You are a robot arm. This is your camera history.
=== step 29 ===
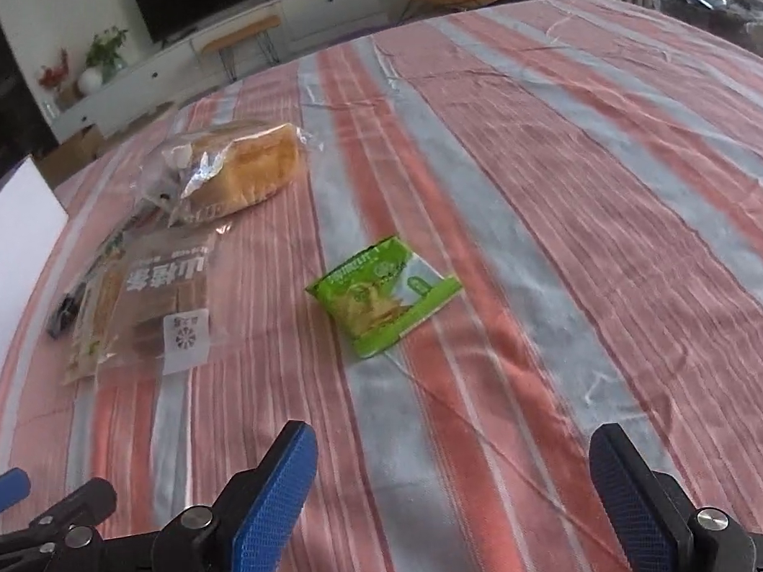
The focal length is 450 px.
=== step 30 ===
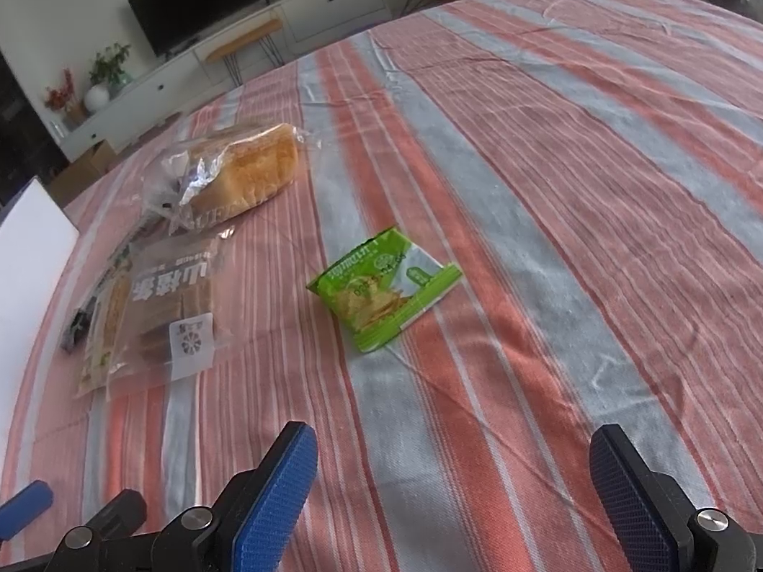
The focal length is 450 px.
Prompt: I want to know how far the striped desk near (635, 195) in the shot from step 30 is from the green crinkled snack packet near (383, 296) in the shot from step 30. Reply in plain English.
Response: Estimated: 0.141 metres.

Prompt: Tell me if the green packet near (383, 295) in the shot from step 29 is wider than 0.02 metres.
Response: yes

